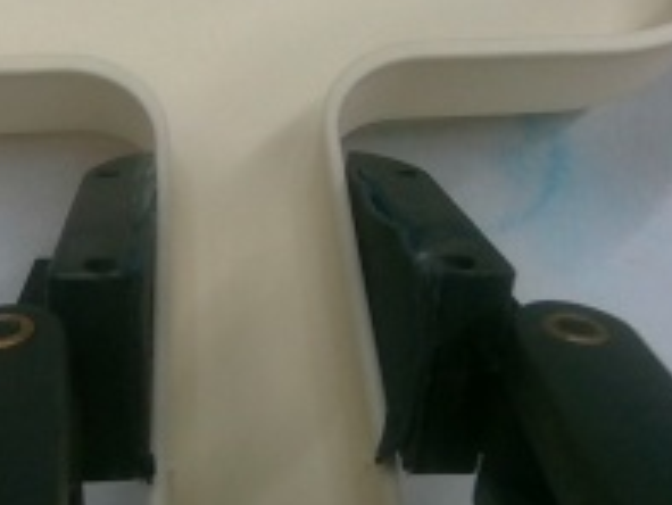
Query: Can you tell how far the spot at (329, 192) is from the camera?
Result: 0.104 m
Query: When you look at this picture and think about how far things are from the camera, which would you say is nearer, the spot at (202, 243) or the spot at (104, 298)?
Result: the spot at (104, 298)
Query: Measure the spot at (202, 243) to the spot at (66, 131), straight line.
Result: 0.031 m
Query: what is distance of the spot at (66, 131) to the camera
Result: 0.115 m
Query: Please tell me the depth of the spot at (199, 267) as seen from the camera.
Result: 0.106 m
